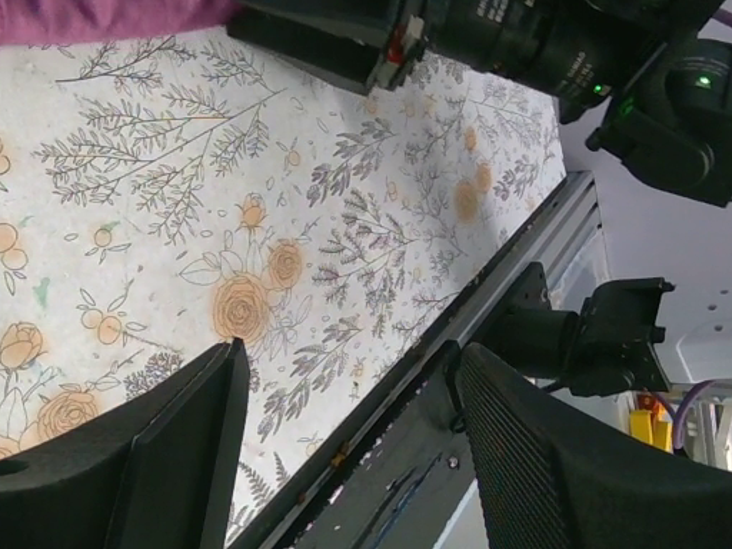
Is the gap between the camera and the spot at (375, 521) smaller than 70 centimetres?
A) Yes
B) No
A) Yes
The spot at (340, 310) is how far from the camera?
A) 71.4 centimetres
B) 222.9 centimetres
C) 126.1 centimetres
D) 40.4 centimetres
D) 40.4 centimetres
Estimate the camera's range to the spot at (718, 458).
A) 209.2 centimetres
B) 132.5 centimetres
B) 132.5 centimetres
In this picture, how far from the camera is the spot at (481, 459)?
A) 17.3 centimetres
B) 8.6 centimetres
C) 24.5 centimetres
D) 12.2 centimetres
D) 12.2 centimetres
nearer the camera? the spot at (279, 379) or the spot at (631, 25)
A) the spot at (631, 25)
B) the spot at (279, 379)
A) the spot at (631, 25)
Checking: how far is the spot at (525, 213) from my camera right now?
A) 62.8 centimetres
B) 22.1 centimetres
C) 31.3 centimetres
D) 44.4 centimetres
A) 62.8 centimetres
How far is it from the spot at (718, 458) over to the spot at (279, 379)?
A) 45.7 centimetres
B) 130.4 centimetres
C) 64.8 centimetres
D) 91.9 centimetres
B) 130.4 centimetres
